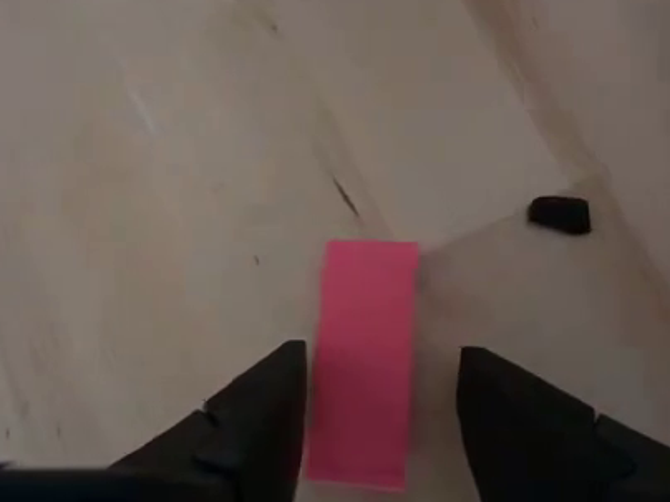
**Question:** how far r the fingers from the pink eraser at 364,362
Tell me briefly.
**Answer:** Measured from the fingertips, the pink eraser at 364,362 is 7 millimetres away.

